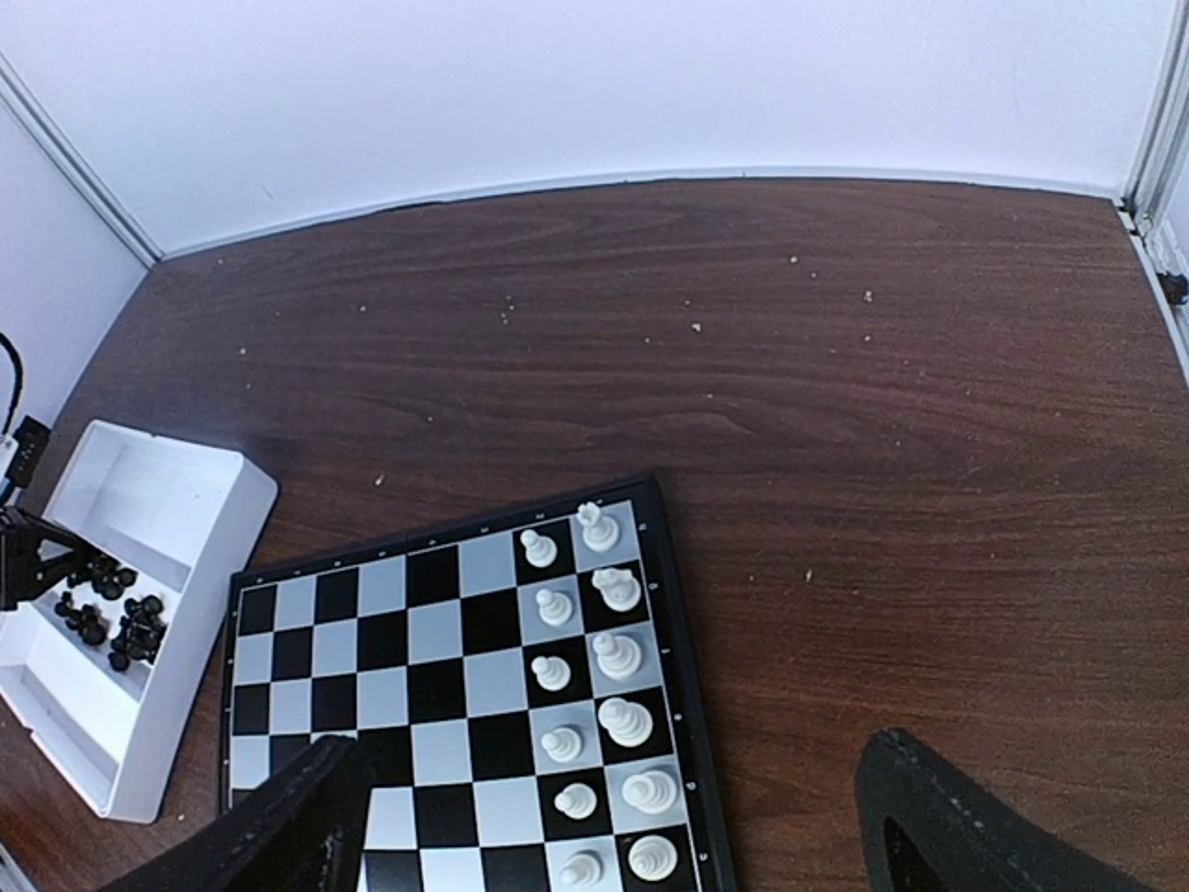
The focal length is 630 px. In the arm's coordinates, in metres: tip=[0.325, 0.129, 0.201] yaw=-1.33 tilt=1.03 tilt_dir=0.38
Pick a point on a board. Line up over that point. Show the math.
Board: at (428, 651)
Going straight down, the gripper lands at: (717, 801)
Offset right in the image ~ -0.139 m
Offset up in the image ~ 0.076 m
Image right, in the arm's axes = (cos(yaw), sin(yaw)) = (cos(-1.33), sin(-1.33)) = (0.238, -0.971)
Image up, in the arm's axes = (-sin(yaw), cos(yaw)) = (0.971, 0.238)
Move = offset right * image right + offset up * image up = -0.139 * (0.238, -0.971) + 0.076 * (0.971, 0.238) = (0.041, 0.153) m
Target = tip + move = (0.325, 0.129) + (0.041, 0.153) = (0.366, 0.282) m
Distance to move = sqrt(0.041**2 + 0.153**2) = 0.158 m
Already lined up (within 0.02 m)? 0.158 >= 0.02, so no
